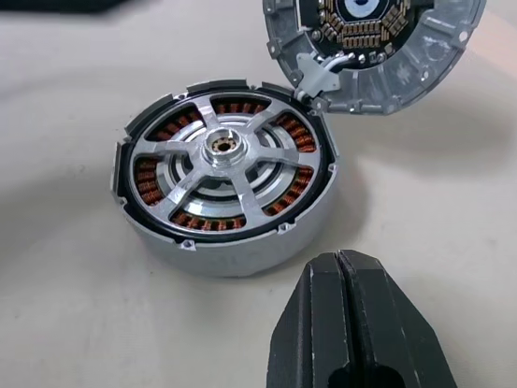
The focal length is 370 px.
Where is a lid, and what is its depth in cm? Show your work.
Position in the image: (353, 56)
Endpoints: (272, 57), (459, 57)
Size in the image = 459 − 272 = 187 px
True size ≈ 7.6 cm
Depth = focal length × true size / size in the image = 370 × 7.6 / 187 = 15.0 cm
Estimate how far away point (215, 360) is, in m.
0.129
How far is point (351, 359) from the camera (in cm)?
6.3
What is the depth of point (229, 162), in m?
0.148
